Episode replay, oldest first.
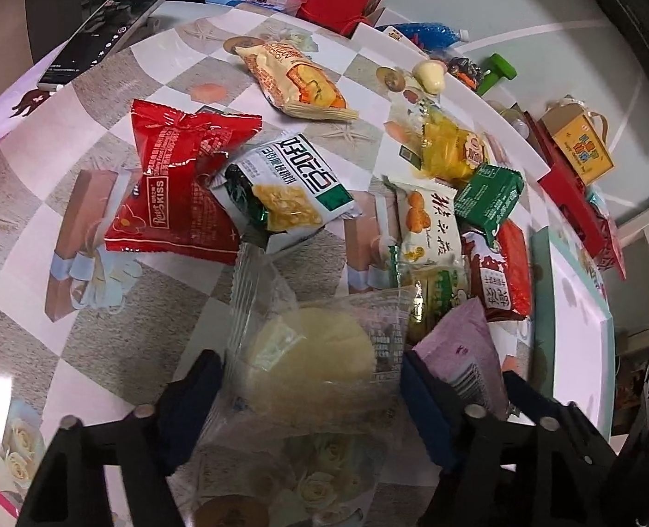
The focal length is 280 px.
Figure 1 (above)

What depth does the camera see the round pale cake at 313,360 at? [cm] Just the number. 10.4
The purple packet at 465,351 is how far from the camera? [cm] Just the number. 11.6
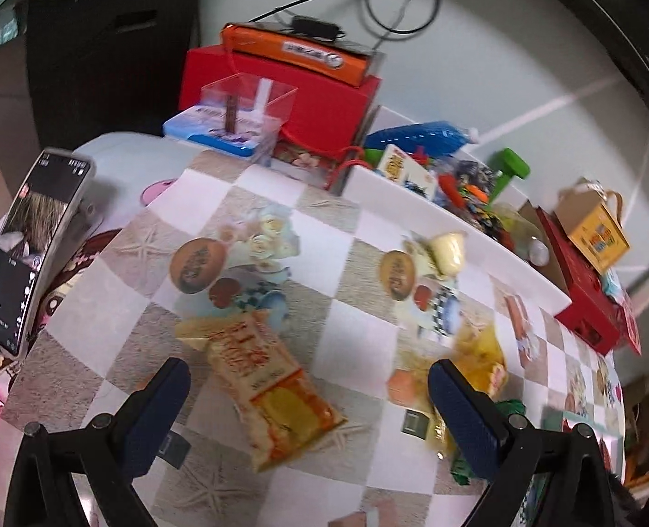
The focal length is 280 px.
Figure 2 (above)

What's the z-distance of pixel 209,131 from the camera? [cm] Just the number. 31.8
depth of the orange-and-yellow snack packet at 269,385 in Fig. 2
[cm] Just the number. 13.3
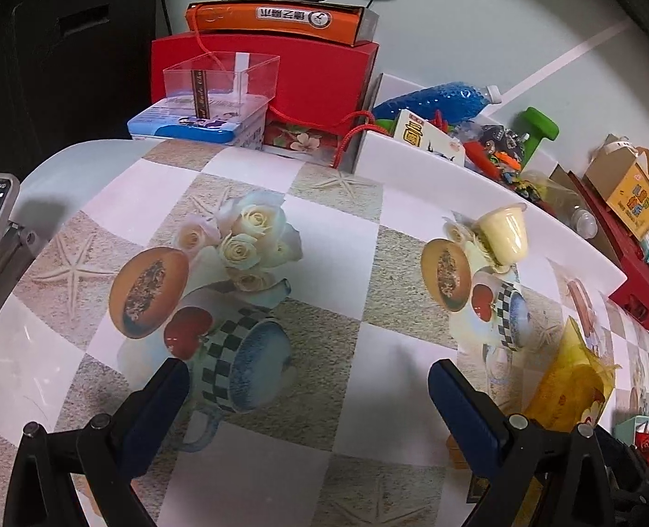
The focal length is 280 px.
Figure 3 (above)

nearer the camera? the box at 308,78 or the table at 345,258 table
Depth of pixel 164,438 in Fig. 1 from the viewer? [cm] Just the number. 5.8
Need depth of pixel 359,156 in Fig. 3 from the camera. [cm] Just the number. 23.3
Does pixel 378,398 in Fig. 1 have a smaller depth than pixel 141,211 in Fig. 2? yes
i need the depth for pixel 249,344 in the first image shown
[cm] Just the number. 10.5
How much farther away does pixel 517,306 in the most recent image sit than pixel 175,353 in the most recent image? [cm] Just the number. 5.6
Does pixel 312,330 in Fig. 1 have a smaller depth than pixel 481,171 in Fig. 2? yes
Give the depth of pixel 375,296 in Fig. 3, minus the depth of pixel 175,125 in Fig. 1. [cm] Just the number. 4.7
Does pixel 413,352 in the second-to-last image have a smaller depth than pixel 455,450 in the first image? no
